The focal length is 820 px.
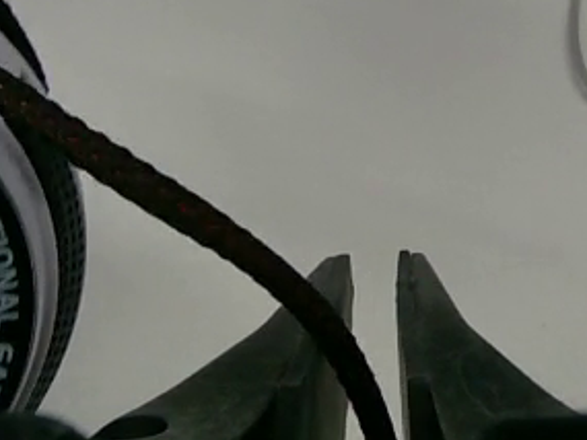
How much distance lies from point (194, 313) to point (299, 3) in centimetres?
17.3

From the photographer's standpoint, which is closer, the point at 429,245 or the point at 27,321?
the point at 27,321

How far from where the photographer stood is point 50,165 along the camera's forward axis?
4.44 inches

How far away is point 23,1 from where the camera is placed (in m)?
0.526

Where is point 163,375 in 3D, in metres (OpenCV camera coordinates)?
(-0.063, 0.076, 0.420)

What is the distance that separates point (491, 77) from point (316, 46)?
0.098 metres

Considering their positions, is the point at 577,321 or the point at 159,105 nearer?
the point at 577,321

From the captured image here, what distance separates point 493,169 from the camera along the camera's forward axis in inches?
14.62

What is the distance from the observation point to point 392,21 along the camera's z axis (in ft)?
1.354

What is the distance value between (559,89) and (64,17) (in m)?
0.304

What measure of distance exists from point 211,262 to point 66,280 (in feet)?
0.993

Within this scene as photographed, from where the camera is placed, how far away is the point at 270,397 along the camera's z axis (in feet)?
0.280

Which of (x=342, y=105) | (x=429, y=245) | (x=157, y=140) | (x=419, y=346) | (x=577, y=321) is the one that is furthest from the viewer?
(x=157, y=140)

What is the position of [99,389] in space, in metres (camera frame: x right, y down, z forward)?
(-0.096, 0.085, 0.433)

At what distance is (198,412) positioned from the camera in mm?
83

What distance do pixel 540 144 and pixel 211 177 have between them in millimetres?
172

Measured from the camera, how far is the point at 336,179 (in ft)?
1.327

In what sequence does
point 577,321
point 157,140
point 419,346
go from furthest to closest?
point 157,140 → point 577,321 → point 419,346

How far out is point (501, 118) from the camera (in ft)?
1.231

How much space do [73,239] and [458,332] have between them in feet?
0.186

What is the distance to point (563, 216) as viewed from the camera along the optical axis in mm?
352

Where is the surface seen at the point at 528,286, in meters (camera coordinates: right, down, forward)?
(0.103, 0.030, 0.352)

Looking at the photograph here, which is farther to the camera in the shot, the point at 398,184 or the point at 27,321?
the point at 398,184
